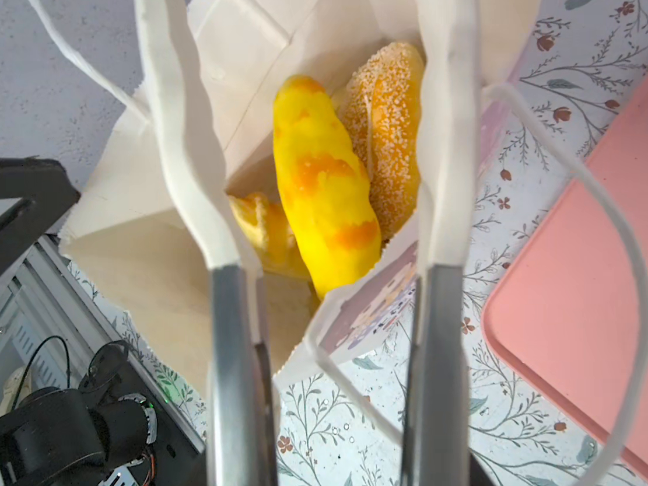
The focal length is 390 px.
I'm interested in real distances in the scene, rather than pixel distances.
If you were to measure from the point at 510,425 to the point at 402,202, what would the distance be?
0.246 m

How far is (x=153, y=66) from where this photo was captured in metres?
0.081

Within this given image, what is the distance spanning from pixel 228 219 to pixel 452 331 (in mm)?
45

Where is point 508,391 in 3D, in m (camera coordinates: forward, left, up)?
(0.346, -0.163, -0.120)

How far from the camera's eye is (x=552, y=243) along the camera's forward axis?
1.127ft

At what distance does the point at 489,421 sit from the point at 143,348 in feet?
1.303

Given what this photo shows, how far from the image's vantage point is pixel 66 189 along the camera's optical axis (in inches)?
7.01

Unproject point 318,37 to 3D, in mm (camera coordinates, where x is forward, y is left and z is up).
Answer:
(226, 3, 116)

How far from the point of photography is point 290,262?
0.226 metres

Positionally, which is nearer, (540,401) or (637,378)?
(637,378)

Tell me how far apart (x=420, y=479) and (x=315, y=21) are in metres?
0.221

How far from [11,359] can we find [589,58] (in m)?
0.797

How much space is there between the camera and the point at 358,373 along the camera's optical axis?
0.398m

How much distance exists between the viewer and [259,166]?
24.5 centimetres

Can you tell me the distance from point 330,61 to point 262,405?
21.8 cm

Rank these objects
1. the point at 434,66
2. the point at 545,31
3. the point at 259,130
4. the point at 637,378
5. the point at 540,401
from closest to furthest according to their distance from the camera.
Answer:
the point at 434,66, the point at 259,130, the point at 637,378, the point at 540,401, the point at 545,31

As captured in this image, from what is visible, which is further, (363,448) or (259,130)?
(363,448)

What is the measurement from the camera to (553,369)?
0.332m

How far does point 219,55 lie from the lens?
200 millimetres

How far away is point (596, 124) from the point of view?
34.7 cm

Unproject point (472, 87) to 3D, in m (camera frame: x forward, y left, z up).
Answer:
(0.071, -0.028, 0.027)

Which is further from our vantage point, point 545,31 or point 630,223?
point 545,31

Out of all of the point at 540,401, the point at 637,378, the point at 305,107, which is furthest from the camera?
the point at 540,401
